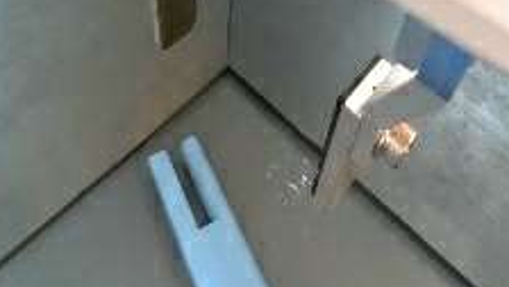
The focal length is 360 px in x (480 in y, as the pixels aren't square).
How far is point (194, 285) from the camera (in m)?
0.283
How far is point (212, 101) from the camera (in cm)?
39.7
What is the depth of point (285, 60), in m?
0.378
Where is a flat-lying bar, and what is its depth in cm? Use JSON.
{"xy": [212, 242], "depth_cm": 29.5}
